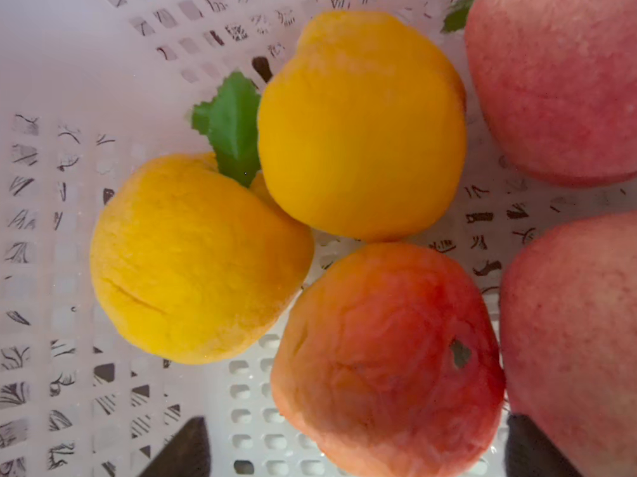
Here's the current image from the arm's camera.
* **grip width for the orange peach at <389, 385>:** 6 cm
* **the orange peach at <389, 385> vs the white slotted basket nearer:** the orange peach
